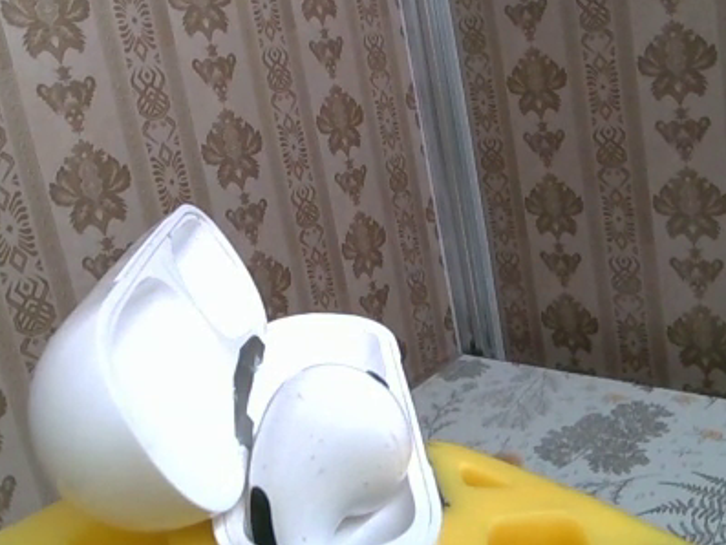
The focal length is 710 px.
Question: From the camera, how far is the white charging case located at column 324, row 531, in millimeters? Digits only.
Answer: 72

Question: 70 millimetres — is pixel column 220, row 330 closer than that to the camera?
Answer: no

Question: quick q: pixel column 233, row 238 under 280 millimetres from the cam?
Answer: no

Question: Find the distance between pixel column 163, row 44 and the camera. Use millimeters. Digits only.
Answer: 575

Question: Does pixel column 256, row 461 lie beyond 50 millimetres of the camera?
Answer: yes

